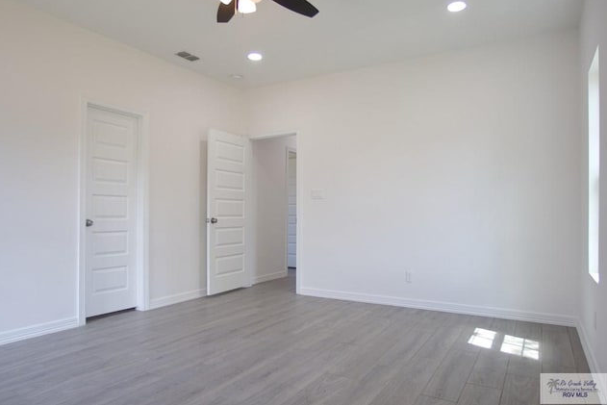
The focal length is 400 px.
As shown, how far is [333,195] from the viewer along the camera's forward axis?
5038mm

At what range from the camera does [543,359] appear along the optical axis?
2919mm

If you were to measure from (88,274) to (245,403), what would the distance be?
2.52 meters

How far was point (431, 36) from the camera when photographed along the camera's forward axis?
3.96 m

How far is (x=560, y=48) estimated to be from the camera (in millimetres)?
3804

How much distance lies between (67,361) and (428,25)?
4.08m

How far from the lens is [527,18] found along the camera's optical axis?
11.7 feet

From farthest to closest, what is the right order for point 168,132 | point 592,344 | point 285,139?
point 285,139
point 168,132
point 592,344

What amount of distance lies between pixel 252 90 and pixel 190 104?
42.1 inches

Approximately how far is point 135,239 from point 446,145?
11.5ft

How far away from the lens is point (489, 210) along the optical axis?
13.4 ft

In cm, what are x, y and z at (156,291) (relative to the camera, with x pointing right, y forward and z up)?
(-165, 453, -99)

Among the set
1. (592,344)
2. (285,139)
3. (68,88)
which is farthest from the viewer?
(285,139)

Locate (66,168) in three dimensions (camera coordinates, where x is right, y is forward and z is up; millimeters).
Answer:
(-2168, 3693, 308)

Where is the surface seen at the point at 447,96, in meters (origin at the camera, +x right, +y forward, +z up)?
(1.55, 4.33, 1.14)

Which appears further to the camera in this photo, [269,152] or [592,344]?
[269,152]

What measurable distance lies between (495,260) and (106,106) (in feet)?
13.8

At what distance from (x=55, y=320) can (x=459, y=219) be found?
3993 millimetres

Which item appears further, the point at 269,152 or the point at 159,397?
the point at 269,152

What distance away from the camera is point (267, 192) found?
20.7ft

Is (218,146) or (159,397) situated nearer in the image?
(159,397)

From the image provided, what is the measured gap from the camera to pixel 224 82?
17.7 feet

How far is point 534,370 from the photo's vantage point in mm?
2710
